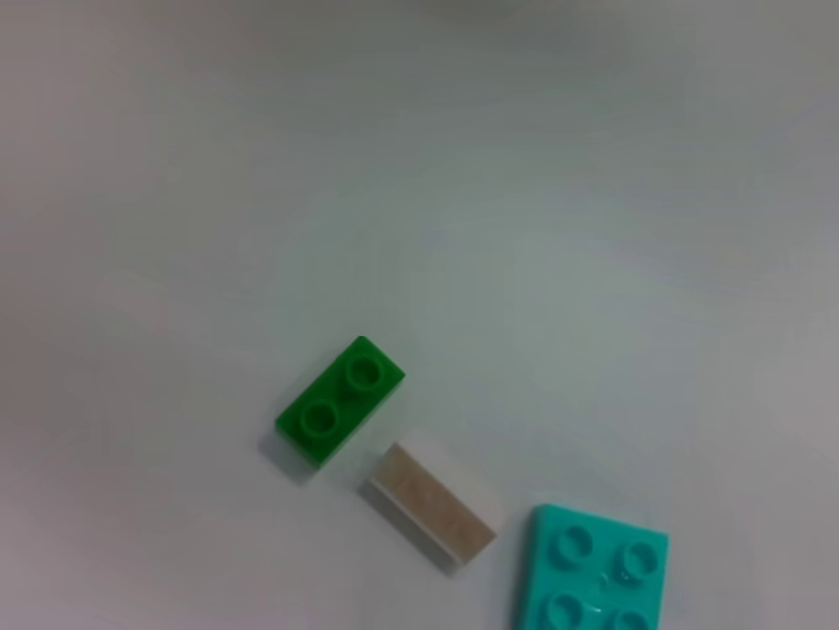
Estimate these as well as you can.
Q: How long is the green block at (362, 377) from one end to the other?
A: 3.0 centimeters
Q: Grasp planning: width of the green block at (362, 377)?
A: 1.5 centimeters
